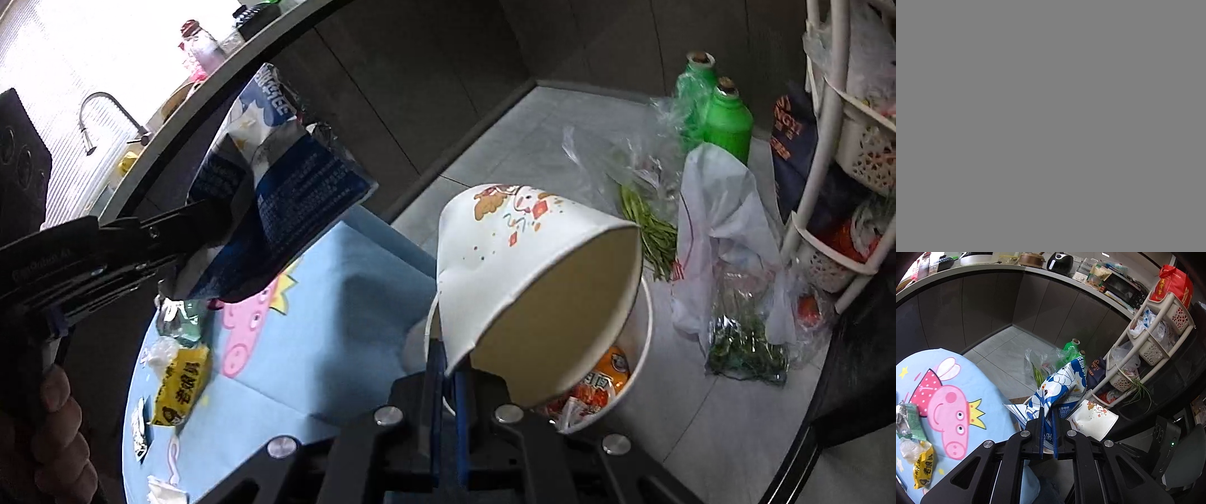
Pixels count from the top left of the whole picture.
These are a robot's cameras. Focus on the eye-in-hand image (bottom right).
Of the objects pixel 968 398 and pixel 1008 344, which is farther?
pixel 1008 344

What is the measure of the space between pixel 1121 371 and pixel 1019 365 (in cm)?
82.5

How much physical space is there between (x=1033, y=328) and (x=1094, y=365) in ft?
2.701

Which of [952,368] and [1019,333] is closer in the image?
[952,368]

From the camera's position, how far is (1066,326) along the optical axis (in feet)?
3.587

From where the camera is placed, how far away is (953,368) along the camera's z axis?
22.5 cm

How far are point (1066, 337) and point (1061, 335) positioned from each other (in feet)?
0.206

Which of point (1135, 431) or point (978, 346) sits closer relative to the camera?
point (1135, 431)

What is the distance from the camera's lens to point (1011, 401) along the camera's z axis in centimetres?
59.4

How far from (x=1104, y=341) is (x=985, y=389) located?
3.674 ft

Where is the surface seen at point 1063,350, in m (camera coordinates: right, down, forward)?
(0.114, -0.237, 0.874)

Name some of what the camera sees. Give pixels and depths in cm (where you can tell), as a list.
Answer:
- clear plastic scrap (907, 449)
- green foil wrapper (907, 420)
- basket rack (1155, 329)
- blue pig-print cloth (953, 391): 19.9 cm
- yellow wrapper (923, 471)

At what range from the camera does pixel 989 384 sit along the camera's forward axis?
0.789 ft

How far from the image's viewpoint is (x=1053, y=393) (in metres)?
0.116

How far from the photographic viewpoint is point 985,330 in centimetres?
99.7

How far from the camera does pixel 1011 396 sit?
2.819 ft

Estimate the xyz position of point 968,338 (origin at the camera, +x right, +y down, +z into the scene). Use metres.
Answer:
(-0.724, -0.397, 0.848)

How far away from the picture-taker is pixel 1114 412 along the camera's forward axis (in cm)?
81.1
